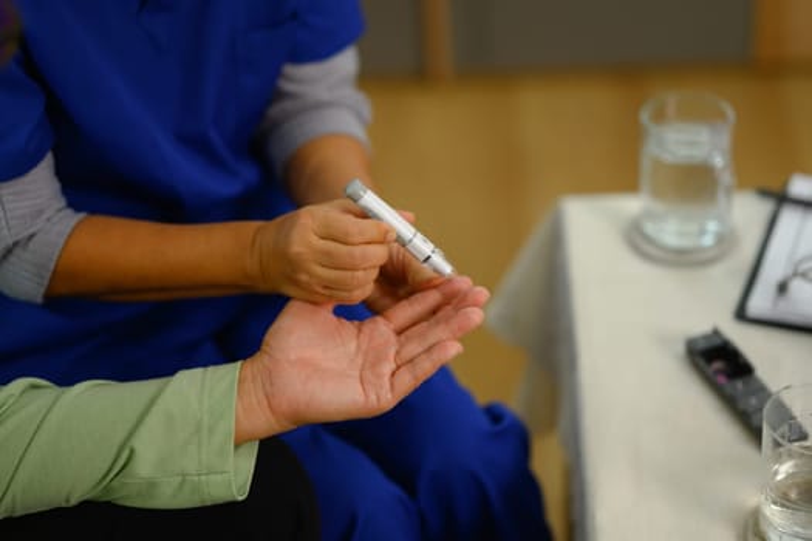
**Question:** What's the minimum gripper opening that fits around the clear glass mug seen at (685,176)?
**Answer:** Roughly 0.2 feet

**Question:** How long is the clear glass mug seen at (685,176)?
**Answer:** Roughly 0.4 feet

